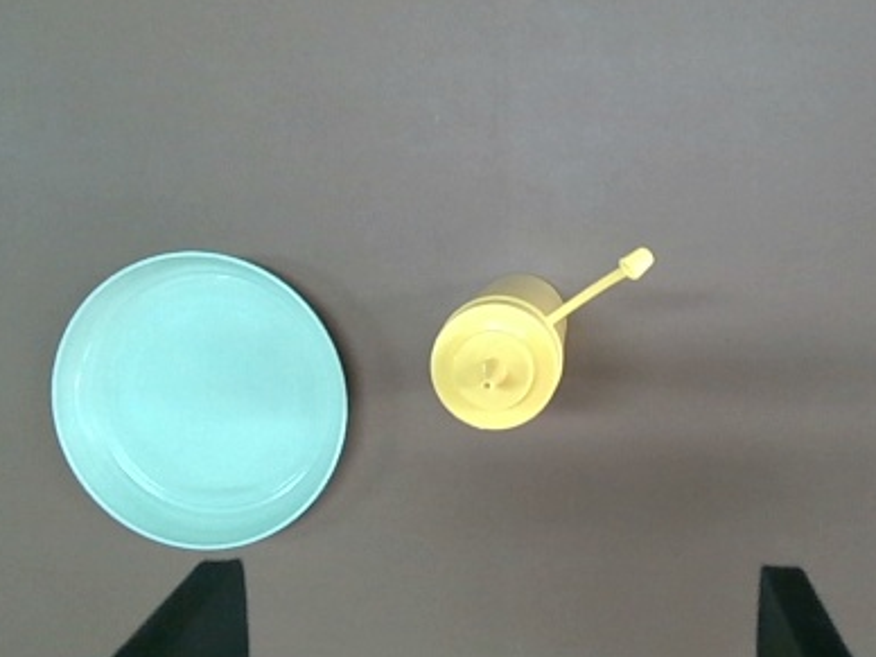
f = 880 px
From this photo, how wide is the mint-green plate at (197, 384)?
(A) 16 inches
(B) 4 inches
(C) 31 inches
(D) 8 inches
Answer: (D)
